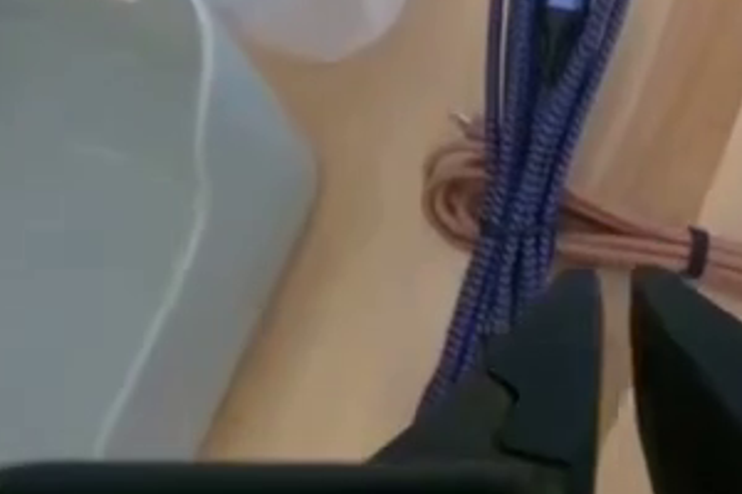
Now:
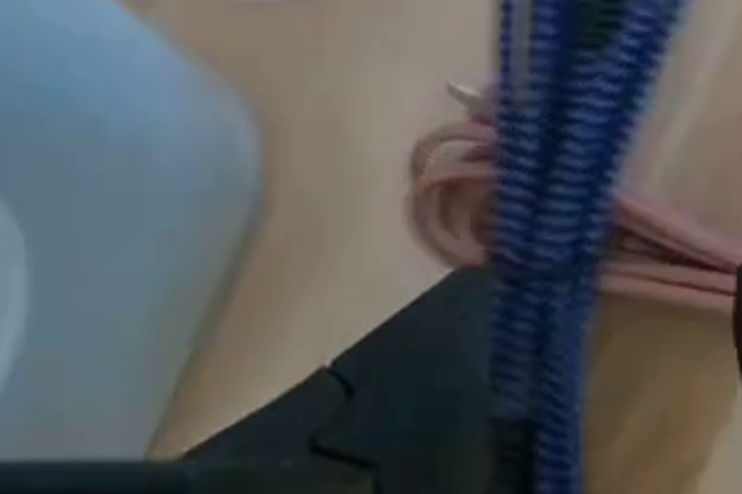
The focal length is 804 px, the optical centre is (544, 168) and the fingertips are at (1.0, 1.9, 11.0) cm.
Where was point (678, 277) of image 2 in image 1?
[611, 241]
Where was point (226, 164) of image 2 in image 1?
[294, 171]
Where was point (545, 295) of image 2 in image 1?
[518, 246]
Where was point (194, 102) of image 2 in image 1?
[282, 124]
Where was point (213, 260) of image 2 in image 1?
[284, 239]
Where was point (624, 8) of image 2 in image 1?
[569, 62]
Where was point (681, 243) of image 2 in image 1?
[612, 217]
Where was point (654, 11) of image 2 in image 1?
[588, 63]
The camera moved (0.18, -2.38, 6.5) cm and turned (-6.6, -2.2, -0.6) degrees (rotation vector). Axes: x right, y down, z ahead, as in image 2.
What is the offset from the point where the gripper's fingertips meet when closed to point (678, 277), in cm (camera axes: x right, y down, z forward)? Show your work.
Match in image 1: (611, 241)
Lens distortion: small
With the camera's turn undone = (611, 241) rotated by (6.6, 2.2, 0.6) degrees = (642, 149)
Shift in y = 149 - 277 = -128 px
Pixels from centre = 149 - 168 = -19 px
Depth = (focal length · move down - pixels from centre · move ahead) / shift = (804 · (-2.38) - (-19) · 6.5) / (-128) = (-1913.52 - (-123.5)) / (-128) = -1790.02 / (-128) = 14.0 cm
Right of the camera = (x - centre x) · depth / focal length = (678 - 544) · 14.0 / 804 = 2.3 cm
Down from the camera = (y - centre y) · depth / focal length = (277 - 168) · 14.0 / 804 = 1.9 cm
From the fingertips = (right, down, depth) - fingertips = (2.3, 1.9, 14.0) - (1.0, 1.9, 11.0) = (1.3, 0.0, 3.0) cm
Would closing now pinch that exact spot? no
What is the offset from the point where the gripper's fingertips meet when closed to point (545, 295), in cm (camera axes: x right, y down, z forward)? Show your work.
Match in image 1: (518, 246)
Lens distortion: small
With the camera's turn undone = (518, 246) rotated by (6.6, 2.2, 0.6) degrees = (549, 153)
Shift in y = 153 - 295 = -142 px
Pixels from centre = 153 - 168 = -15 px
Depth = (focal length · move down - pixels from centre · move ahead) / shift = (804 · (-2.38) - (-15) · 6.5) / (-142) = (-1913.52 - (-97.5)) / (-142) = -1816.02 / (-142) = 12.8 cm
Right of the camera = (x - centre x) · depth / focal length = (545 - 544) · 12.8 / 804 = 0.0 cm
Down from the camera = (y - centre y) · depth / focal length = (295 - 168) · 12.8 / 804 = 2.0 cm
From the fingertips = (right, down, depth) - fingertips = (0.0, 2.0, 12.8) - (1.0, 1.9, 11.0) = (-1.0, 0.1, 1.8) cm
Would closing now pinch that exact spot? no
